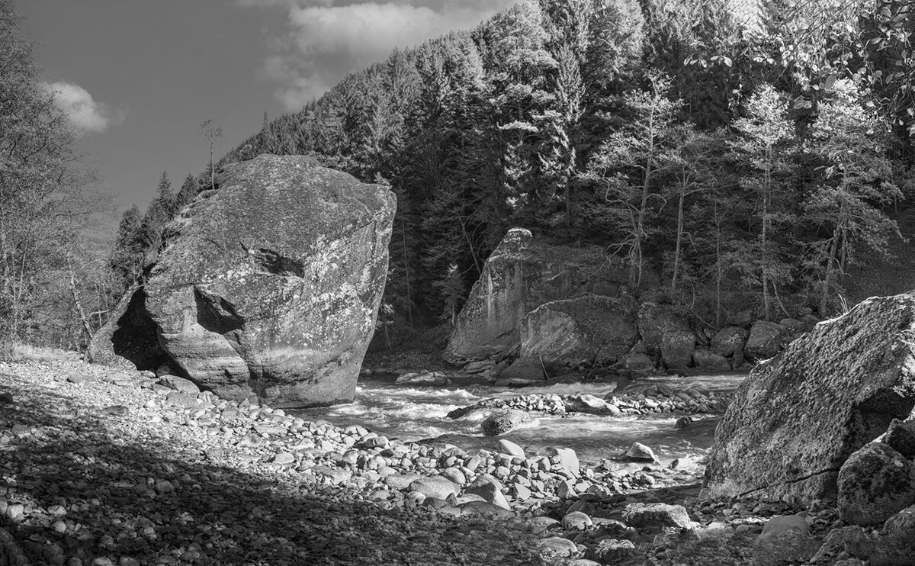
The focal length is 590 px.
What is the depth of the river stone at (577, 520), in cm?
547.3
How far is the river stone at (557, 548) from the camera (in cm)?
466.4
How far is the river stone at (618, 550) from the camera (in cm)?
449.6
